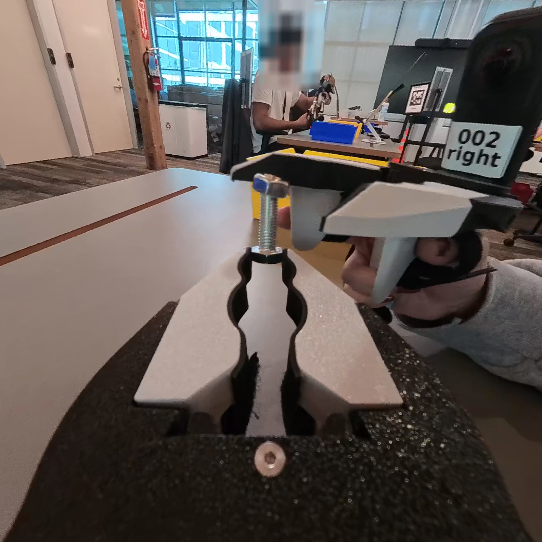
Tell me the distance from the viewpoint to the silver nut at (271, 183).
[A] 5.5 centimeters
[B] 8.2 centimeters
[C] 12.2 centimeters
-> C
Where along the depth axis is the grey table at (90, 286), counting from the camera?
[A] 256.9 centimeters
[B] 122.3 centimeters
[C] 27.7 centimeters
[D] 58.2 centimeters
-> C
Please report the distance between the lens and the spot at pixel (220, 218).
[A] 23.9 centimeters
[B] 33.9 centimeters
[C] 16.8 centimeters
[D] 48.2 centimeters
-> D
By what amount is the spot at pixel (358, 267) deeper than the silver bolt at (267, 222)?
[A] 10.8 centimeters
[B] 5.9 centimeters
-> B
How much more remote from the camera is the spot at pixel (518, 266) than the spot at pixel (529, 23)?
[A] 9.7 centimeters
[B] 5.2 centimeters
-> A
